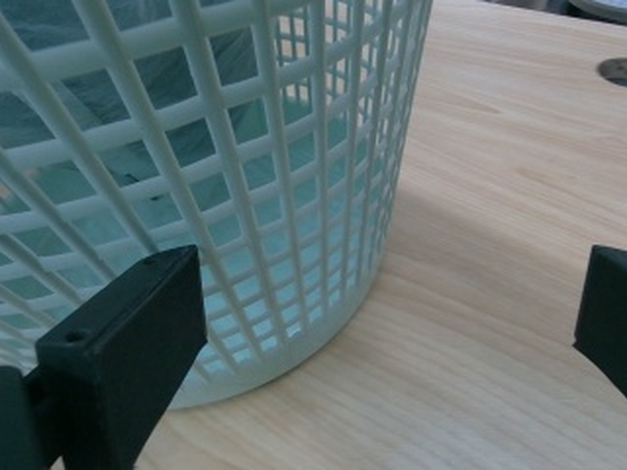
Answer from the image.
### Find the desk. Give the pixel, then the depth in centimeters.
column 526, row 196, 23.0 centimeters

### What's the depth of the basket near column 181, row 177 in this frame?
8.4 centimeters

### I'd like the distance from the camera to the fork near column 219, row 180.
not in this picture

